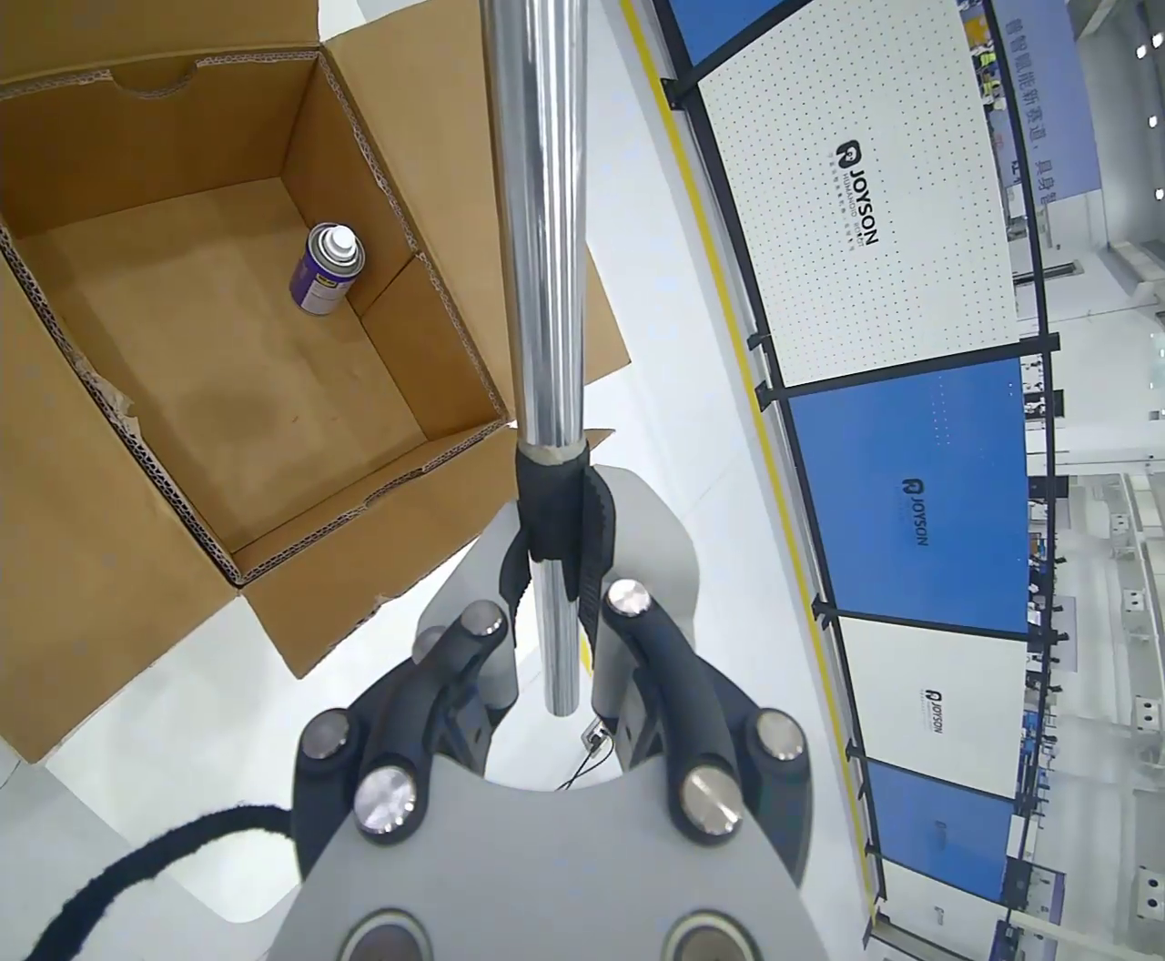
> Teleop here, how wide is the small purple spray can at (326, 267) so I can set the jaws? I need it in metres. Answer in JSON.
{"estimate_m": 0.045}
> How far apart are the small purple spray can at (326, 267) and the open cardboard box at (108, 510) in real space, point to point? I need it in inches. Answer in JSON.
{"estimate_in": 9.2}
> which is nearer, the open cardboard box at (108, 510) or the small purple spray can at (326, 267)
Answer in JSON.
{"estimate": "open cardboard box"}
